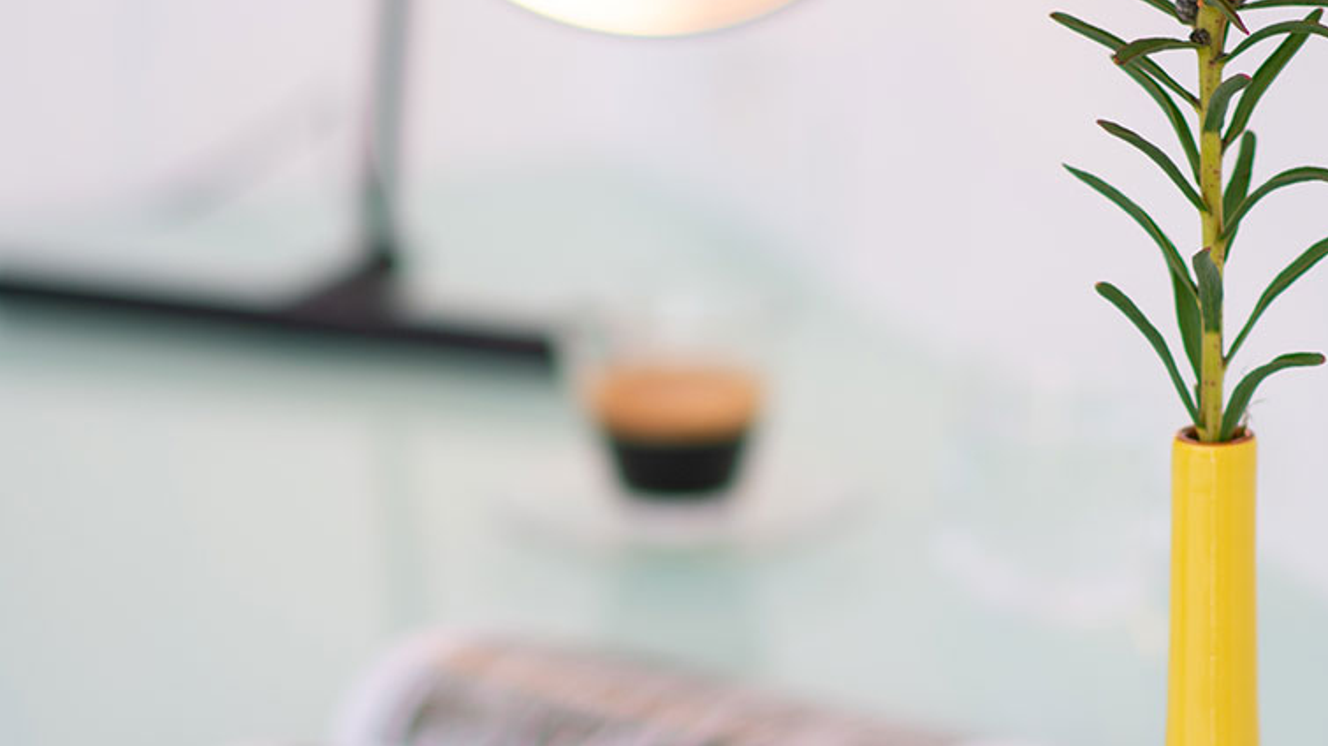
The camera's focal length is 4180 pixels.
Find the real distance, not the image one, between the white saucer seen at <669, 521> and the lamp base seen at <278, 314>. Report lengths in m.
0.31 metres.

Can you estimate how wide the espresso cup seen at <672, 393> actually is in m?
0.07 metres.

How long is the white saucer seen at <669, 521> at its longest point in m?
0.13 metres.

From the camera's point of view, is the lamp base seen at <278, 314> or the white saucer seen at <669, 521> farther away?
The lamp base.

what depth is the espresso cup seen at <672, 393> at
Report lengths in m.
1.56 metres.

